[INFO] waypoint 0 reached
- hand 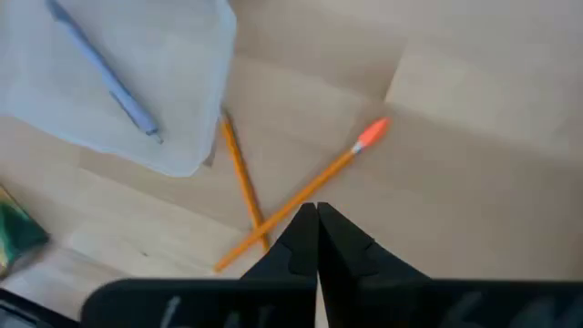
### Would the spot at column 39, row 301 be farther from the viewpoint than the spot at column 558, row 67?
Yes

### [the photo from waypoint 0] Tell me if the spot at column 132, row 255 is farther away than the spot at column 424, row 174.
Yes

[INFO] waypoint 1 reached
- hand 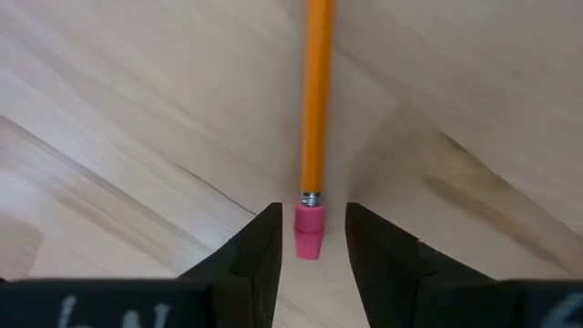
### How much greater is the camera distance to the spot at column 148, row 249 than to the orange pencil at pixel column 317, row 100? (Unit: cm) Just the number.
3.9

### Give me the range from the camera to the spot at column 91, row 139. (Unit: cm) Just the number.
11.7

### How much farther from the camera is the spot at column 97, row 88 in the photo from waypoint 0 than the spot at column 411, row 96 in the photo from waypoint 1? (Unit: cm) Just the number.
15.4

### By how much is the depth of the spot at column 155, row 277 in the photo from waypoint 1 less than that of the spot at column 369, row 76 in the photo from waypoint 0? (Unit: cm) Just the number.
6.8

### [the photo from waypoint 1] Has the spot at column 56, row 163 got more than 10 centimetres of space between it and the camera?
Yes

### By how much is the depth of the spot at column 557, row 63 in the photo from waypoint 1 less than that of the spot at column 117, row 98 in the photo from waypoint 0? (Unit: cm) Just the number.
15.7

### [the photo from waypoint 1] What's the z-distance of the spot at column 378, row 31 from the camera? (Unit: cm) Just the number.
9.1

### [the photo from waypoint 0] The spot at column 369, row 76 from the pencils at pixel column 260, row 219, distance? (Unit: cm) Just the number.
14.3

